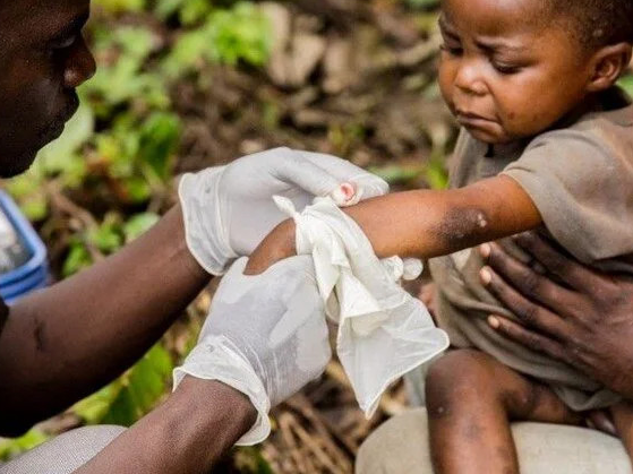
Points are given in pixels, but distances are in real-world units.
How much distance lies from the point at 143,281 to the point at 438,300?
55 cm

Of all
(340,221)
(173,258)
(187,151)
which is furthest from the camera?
(187,151)

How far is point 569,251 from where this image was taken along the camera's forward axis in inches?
85.0

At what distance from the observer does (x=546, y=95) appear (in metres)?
2.16

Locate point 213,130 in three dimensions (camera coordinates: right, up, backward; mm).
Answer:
(-339, 350, -4151)

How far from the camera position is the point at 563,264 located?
2134 mm

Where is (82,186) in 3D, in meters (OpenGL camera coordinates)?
(-0.71, 0.15, -3.84)

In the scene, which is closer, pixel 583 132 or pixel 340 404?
pixel 583 132

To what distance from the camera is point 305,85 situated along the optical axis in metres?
4.48

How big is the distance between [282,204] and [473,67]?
0.47 m

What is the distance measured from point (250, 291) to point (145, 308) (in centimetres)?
49

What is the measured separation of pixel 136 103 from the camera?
4.22 metres

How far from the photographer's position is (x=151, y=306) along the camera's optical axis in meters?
2.32

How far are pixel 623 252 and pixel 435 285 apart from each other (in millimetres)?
396

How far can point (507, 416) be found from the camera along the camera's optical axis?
224 cm

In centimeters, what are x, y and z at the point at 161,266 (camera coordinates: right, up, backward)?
(-28, -5, -231)

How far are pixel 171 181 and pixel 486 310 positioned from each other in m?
1.80

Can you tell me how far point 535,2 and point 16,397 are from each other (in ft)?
3.82

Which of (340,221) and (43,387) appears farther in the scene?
(43,387)

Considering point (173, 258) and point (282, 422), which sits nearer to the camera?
point (173, 258)

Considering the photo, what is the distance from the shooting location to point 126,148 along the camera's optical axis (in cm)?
389

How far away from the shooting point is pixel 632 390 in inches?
81.9

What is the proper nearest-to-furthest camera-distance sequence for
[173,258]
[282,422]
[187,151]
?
[173,258] < [282,422] < [187,151]
